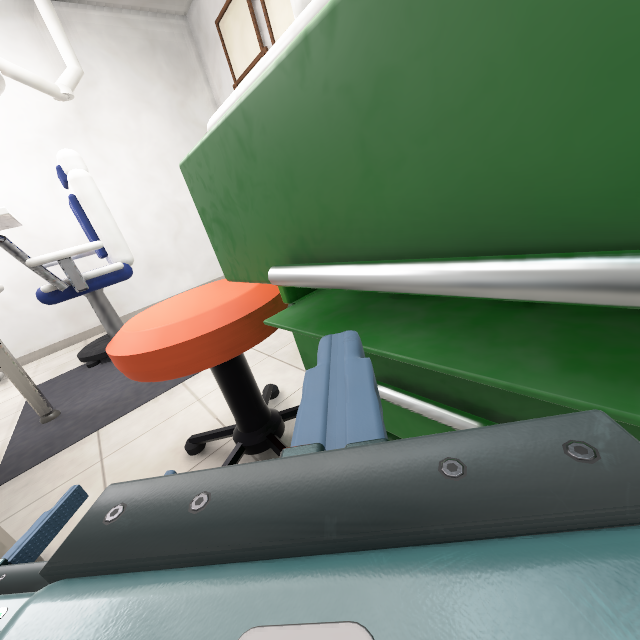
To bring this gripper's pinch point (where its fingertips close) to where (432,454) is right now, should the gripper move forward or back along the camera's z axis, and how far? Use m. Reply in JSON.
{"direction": "back", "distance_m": 0.096}

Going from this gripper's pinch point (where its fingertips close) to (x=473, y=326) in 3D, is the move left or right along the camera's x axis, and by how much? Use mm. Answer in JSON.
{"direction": "right", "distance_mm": 145}

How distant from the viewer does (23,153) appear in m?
2.741

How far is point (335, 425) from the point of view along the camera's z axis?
89 mm

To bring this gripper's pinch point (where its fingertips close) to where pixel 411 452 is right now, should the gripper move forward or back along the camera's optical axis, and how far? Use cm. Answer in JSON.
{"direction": "back", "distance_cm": 9.4}

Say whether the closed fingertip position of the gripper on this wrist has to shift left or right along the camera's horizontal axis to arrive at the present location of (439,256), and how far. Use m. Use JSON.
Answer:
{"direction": "right", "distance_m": 0.064}

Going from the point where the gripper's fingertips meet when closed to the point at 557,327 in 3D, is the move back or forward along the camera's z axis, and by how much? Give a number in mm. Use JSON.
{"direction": "forward", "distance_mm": 109}

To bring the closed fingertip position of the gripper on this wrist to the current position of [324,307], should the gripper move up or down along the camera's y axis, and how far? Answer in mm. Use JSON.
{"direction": "up", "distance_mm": 35}

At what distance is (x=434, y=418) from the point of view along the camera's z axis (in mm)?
337

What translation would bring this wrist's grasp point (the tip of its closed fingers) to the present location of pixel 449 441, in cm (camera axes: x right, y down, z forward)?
(1.4, 0.9, -9.4)

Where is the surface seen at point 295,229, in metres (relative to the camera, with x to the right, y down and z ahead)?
(-0.024, -0.087, 0.282)

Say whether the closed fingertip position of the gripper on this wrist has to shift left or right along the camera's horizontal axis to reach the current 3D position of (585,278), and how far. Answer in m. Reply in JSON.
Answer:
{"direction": "right", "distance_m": 0.091}

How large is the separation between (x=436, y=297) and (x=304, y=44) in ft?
0.981

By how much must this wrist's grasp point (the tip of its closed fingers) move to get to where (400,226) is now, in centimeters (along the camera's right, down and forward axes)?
(4.2, -7.8, 4.5)

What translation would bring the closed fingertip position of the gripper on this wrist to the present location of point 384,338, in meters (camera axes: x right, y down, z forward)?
(0.061, 0.006, 0.177)

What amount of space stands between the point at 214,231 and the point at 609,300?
426 millimetres

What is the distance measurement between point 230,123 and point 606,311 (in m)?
0.388

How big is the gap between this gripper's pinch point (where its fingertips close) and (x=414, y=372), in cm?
25.0

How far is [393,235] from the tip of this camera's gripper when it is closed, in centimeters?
9.8

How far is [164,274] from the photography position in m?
3.611
